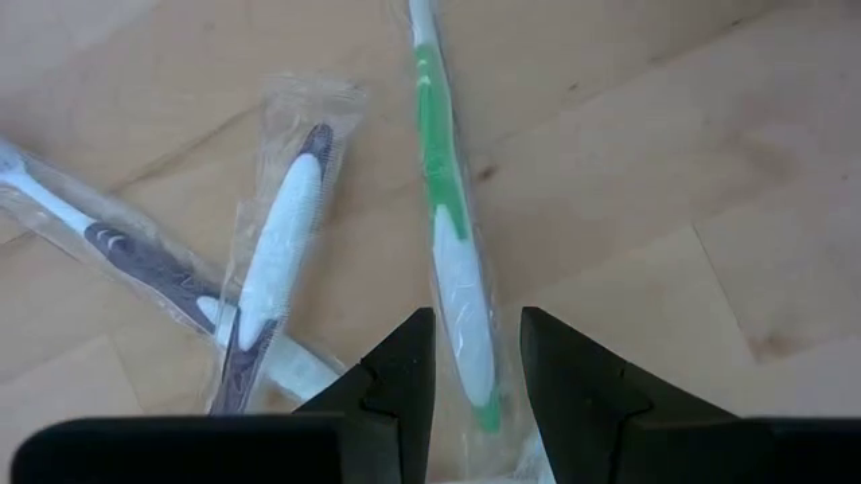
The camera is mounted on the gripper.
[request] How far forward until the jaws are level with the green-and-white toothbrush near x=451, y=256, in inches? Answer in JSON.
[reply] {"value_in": 1}
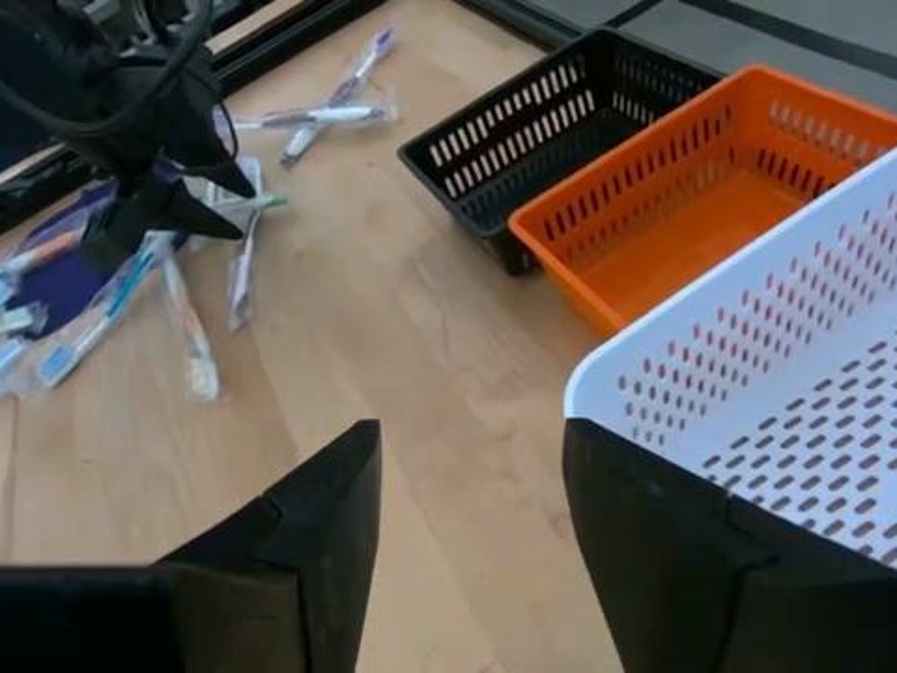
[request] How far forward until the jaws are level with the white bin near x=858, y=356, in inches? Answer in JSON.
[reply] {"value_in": 6}
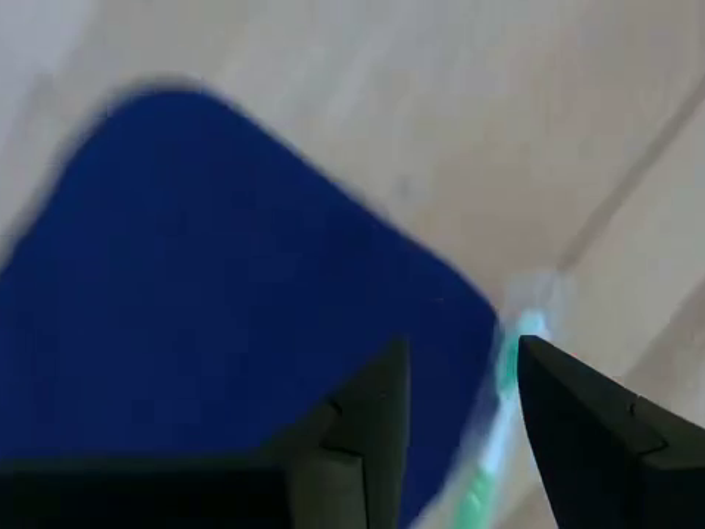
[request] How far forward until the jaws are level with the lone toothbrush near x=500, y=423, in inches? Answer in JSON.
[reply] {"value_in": 2}
